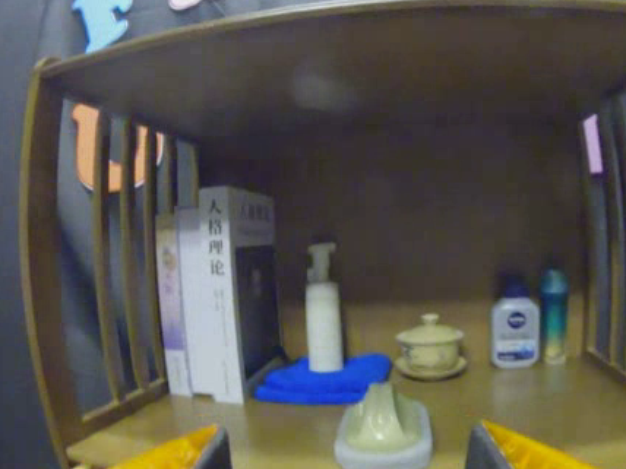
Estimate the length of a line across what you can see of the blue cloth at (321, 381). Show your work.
Real span ≈ 14.6 cm
Endpoints: (258, 386), (387, 377)
Span in pixels = √((387 − 258)² + (386 − 377)²) = 129 px
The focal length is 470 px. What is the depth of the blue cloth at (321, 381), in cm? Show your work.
Depth = focal length × real span / span in pixels = 470 × 14.6 / 129 = 53.2 cm
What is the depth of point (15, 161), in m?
0.99
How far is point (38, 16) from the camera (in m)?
1.01
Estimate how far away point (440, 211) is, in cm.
61.5
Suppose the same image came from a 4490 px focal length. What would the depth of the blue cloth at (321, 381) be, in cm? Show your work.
Depth = focal length × real span / span in pixels = 4490 × 14.6 / 129 = 508.2 cm
